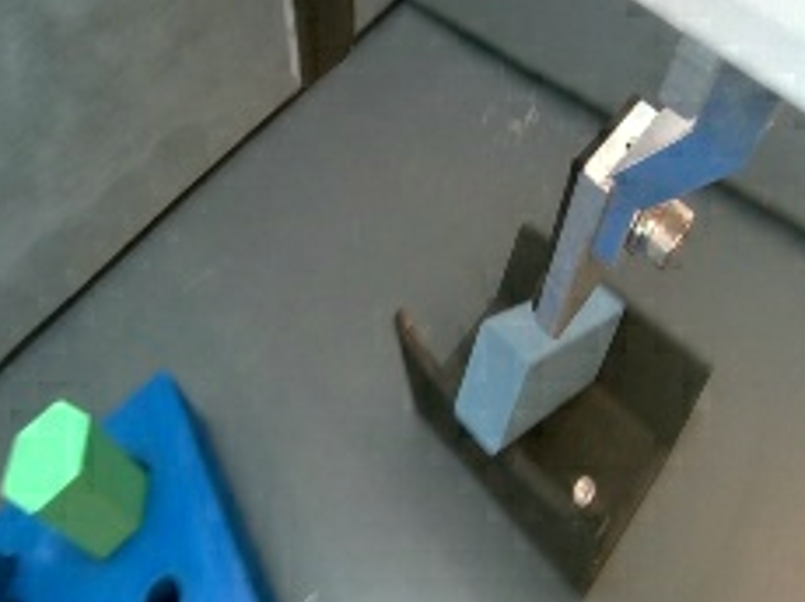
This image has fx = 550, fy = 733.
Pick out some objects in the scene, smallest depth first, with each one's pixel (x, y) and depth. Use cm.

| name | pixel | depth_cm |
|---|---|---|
| light blue block | [519, 372] | 22.8 |
| green hexagonal block | [61, 470] | 23.8 |
| black metal bracket | [579, 477] | 28.9 |

